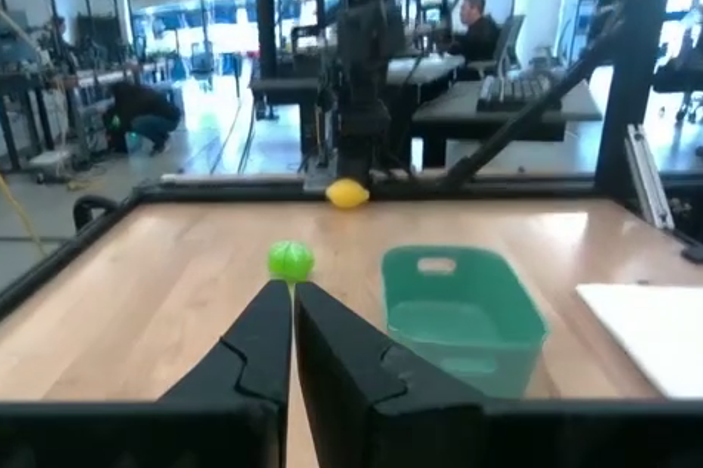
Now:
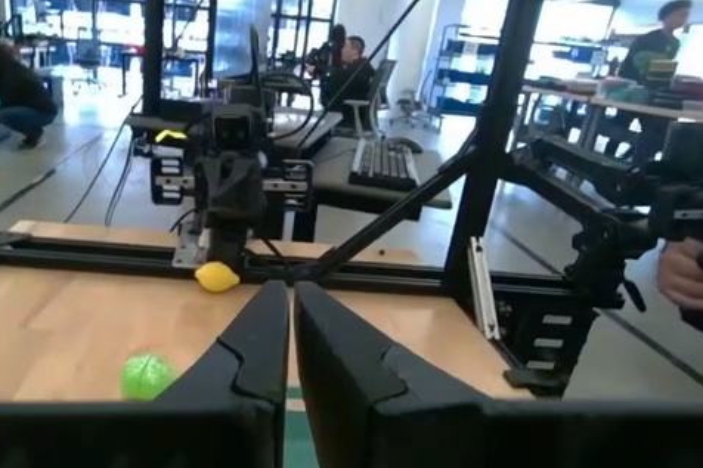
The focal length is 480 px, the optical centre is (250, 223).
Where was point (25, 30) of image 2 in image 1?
[147, 49]
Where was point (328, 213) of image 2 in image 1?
[459, 147]
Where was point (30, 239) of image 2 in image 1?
[176, 182]
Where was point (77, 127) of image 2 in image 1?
[198, 131]
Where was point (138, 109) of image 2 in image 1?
[257, 76]
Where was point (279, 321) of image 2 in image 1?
on the gripper
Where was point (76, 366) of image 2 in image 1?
[226, 261]
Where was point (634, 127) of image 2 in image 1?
out of view
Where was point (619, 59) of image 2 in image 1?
out of view
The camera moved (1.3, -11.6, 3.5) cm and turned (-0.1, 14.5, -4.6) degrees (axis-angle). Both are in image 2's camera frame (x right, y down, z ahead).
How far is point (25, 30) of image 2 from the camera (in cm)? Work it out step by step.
In image 1: (147, 49)
Lens distortion: small
Without the rotation = (147, 49) rotated by (0.1, -14.5, 4.6) degrees = (26, 19)
Parallax in y = 19 - 30 = -11 px
Pixels from centre = 19 - 223 = -204 px
Depth = (focal length * move down - pixels from centre * move ahead) / parallax = (480 * (-11.6) - (-204) * 3.5) / (-11) = (-5568 - (-714)) / (-11) = -4854 / (-11) = 441.3 cm
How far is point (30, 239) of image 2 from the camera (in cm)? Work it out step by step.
In image 1: (176, 182)
Lens distortion: small
Without the rotation = (176, 182) rotated by (0.1, -14.5, 4.6) degrees = (48, 167)
Parallax in y = 167 - 239 = -72 px
Pixels from centre = 167 - 223 = -56 px
Depth = (focal length * move down - pixels from centre * move ahead) / parallax = (480 * (-11.6) - (-56) * 3.5) / (-72) = (-5568 - (-196)) / (-72) = -5372 / (-72) = 74.6 cm
